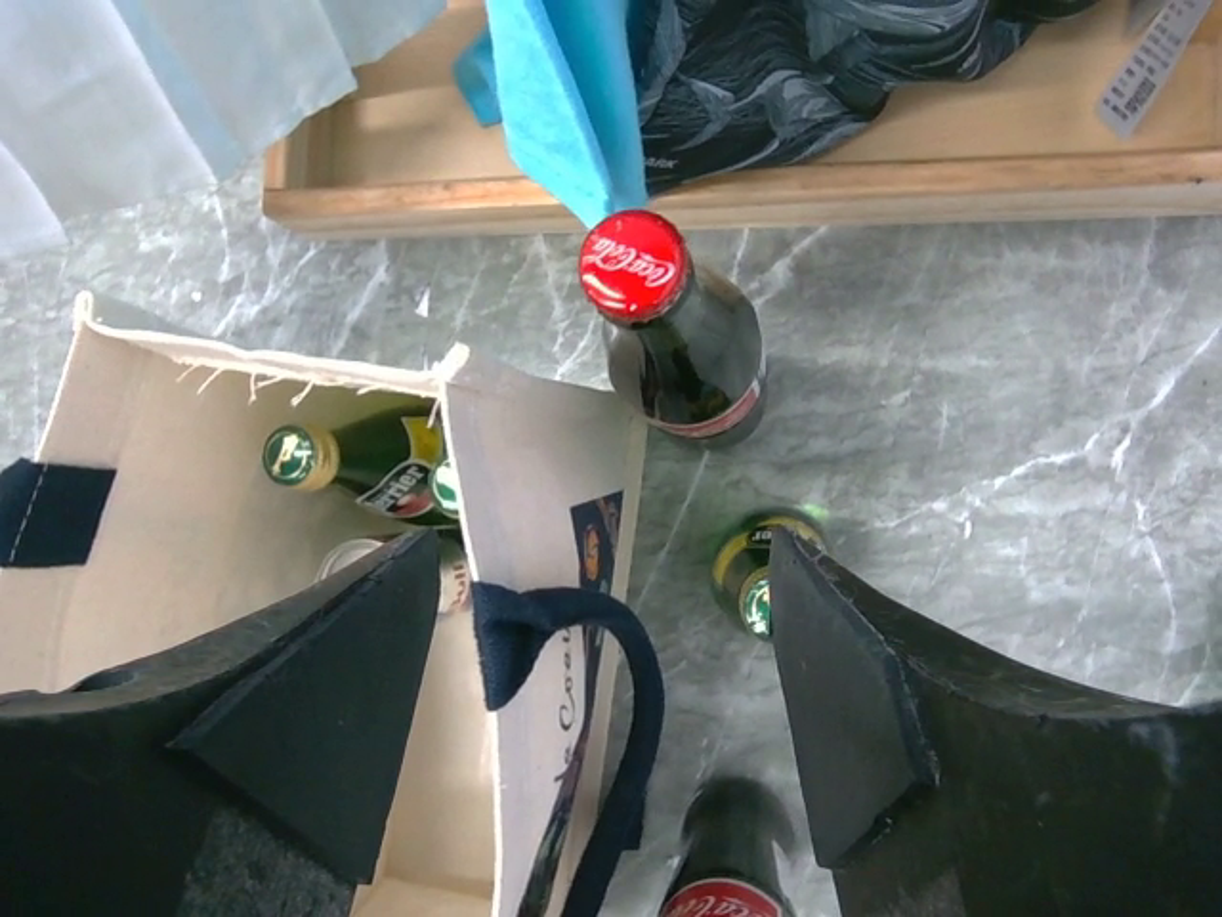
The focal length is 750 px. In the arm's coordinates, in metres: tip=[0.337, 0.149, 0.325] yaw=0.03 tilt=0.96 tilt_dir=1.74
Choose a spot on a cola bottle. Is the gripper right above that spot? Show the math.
Cola bottle: pixel (736, 826)
Going straight down, the gripper lands at: (729, 519)
Error right in the picture ≈ 0.007 m
Error up in the picture ≈ -0.156 m
Picture right, in the arm's axes = (cos(yaw), sin(yaw)) = (cos(0.03), sin(0.03)) = (1.000, 0.030)
Picture up, in the arm's axes = (-sin(yaw), cos(yaw)) = (-0.030, 1.000)
Move = error right * picture right + error up * picture up = 0.007 * (1.000, 0.030) + (-0.156) * (-0.030, 1.000) = (0.012, -0.156) m
Target = tip + move = (0.337, 0.149) + (0.012, -0.156) = (0.349, -0.007) m
Distance to move = sqrt(0.012^2 + (-0.156)^2) = 0.156 m
Lined up (within 0.02 m)? 0.156 >= 0.02, so no
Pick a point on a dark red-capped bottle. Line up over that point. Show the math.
Dark red-capped bottle: pixel (680, 333)
Going straight down, the gripper lands at: (729, 519)
Error right in the picture ≈ 0.006 m (measured parallel to the ground, though from here the point appears left of the landing spot)
Error up in the picture ≈ 0.059 m
Picture right, in the arm's axes = (cos(yaw), sin(yaw)) = (cos(0.03), sin(0.03)) = (1.000, 0.030)
Picture up, in the arm's axes = (-sin(yaw), cos(yaw)) = (-0.030, 1.000)
Move = error right * picture right + error up * picture up = 0.006 * (1.000, 0.030) + 0.059 * (-0.030, 1.000) = (0.004, 0.059) m
Target = tip + move = (0.337, 0.149) + (0.004, 0.059) = (0.341, 0.208) m
Distance to move = sqrt(0.004^2 + 0.059^2) = 0.059 m
Lined up before moving (within 0.02 m)? 0.059 >= 0.02, so no
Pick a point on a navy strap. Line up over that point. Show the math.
Navy strap: pixel (52, 505)
Going straight down, the gripper lands at: (729, 519)
Error right in the picture ≈ -0.206 m
Error up in the picture ≈ 0.009 m
Picture right, in the arm's axes = (cos(yaw), sin(yaw)) = (cos(0.03), sin(0.03)) = (1.000, 0.030)
Picture up, in the arm's axes = (-sin(yaw), cos(yaw)) = (-0.030, 1.000)
Move = error right * picture right + error up * picture up = -0.206 * (1.000, 0.030) + 0.009 * (-0.030, 1.000) = (-0.206, 0.003) m
Target = tip + move = (0.337, 0.149) + (-0.206, 0.003) = (0.131, 0.152) m
Distance to move = sqrt((-0.206)^2 + 0.003^2) = 0.206 m
Lined up before moving (within 0.02 m)? 0.206 >= 0.02, so no
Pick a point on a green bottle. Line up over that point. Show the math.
Green bottle: pixel (749, 600)
Going straight down, the gripper lands at: (729, 519)
Error right in the picture ≈ 0.022 m
Error up in the picture ≈ -0.026 m
Picture right, in the arm's axes = (cos(yaw), sin(yaw)) = (cos(0.03), sin(0.03)) = (1.000, 0.030)
Picture up, in the arm's axes = (-sin(yaw), cos(yaw)) = (-0.030, 1.000)
Move = error right * picture right + error up * picture up = 0.022 * (1.000, 0.030) + (-0.026) * (-0.030, 1.000) = (0.023, -0.025) m
Target = tip + move = (0.337, 0.149) + (0.023, -0.025) = (0.360, 0.124) m
Distance to move = sqrt(0.023^2 + (-0.025)^2) = 0.034 m
Lined up before moving (within 0.02 m)? 0.034 >= 0.02, so no
